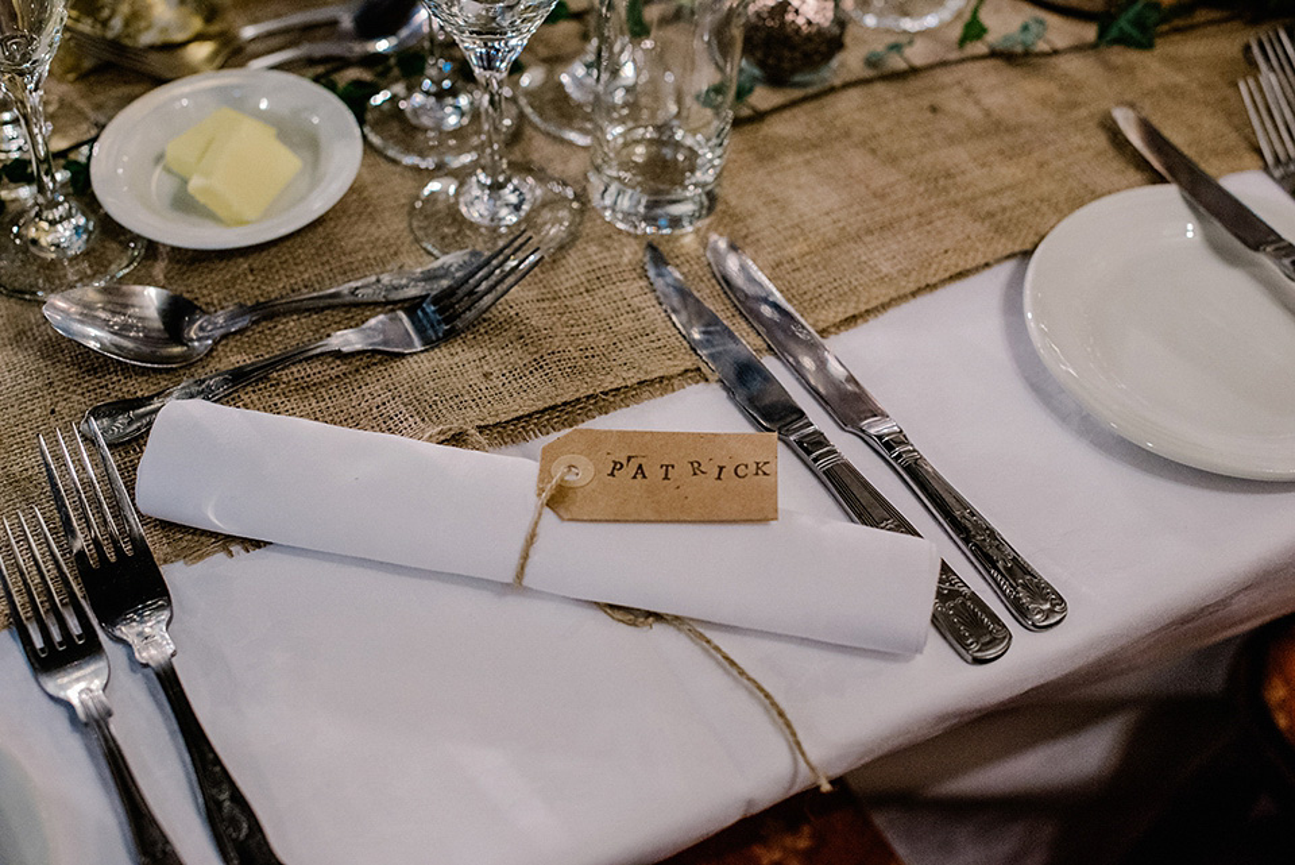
Compare the silver spoon seen at column 198, row 331 with the knotted twine: which one is closer to the camera? Answer: the knotted twine
Depth-wise, the rolled white napkin or the silver fork seen at column 352, row 340: which comes first? Answer: the rolled white napkin
Is it the case that the surface at column 414, row 344 is closer to the camera than the surface at column 811, row 217? Answer: yes
